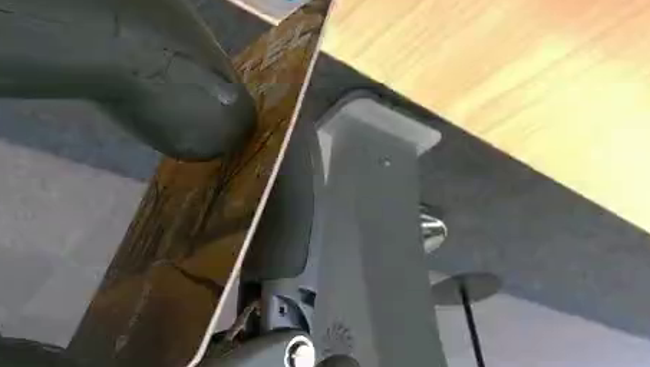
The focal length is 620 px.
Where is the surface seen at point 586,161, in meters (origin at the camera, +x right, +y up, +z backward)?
(0.121, 0.010, -0.314)

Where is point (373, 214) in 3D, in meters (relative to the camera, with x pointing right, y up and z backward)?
(0.101, -0.069, -1.387)

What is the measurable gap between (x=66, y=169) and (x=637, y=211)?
1.418m

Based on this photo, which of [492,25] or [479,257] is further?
[479,257]

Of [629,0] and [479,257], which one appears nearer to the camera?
[629,0]

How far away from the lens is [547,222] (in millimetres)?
2128

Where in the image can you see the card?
(213, 194)

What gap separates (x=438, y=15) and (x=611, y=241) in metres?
2.334

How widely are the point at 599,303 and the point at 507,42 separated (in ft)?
9.633

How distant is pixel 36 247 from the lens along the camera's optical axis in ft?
5.975

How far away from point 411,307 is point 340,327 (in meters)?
0.155

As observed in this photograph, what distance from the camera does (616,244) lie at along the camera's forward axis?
235.5 cm

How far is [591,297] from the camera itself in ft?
9.200

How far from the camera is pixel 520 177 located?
6.060 ft

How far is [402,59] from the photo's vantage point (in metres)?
0.236

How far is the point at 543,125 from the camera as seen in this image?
0.284 meters

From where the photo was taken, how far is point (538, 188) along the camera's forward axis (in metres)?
1.917

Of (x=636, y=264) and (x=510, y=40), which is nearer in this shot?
(x=510, y=40)
